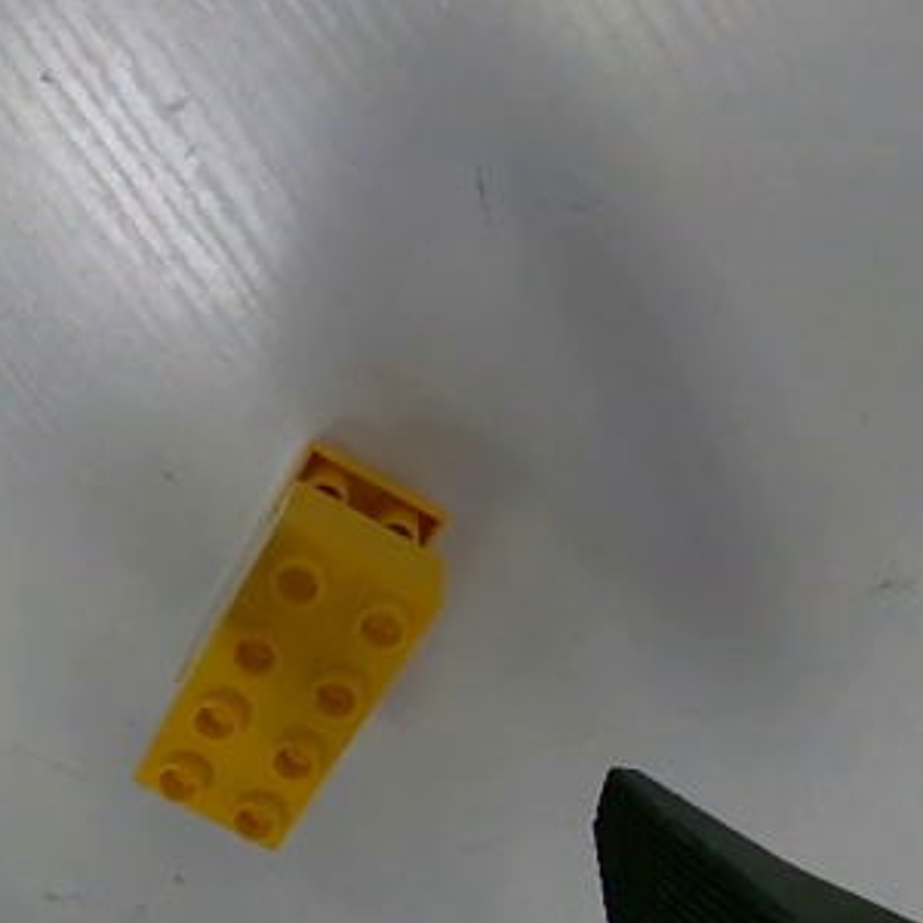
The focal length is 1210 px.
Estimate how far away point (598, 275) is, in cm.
23.1
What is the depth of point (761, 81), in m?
0.212
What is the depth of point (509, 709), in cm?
27.8
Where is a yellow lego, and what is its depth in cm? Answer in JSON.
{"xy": [293, 684], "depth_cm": 21.5}
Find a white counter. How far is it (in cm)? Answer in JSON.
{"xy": [866, 266], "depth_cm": 22.4}
